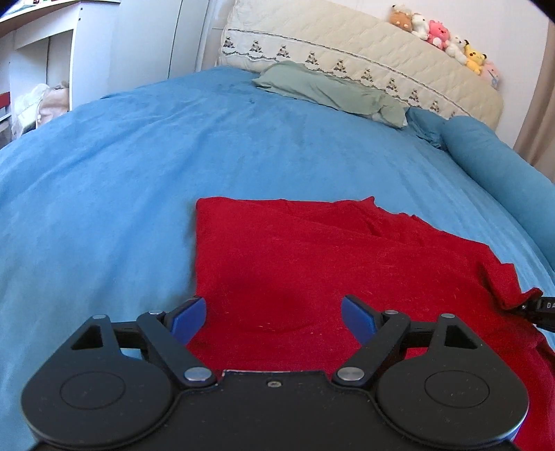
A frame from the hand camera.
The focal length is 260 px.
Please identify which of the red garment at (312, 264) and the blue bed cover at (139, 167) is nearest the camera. It's the red garment.
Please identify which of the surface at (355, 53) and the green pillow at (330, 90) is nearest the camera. It's the green pillow at (330, 90).
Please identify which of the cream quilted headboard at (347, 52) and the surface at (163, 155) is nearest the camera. It's the surface at (163, 155).
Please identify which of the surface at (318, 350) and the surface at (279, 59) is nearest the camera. It's the surface at (318, 350).
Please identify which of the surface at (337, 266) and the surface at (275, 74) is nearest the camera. It's the surface at (337, 266).
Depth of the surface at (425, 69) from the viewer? 103.4 cm or so.
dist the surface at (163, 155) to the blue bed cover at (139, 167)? Approximately 4.2 cm.
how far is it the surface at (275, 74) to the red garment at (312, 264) Roughly 97.2 cm in a straight line.
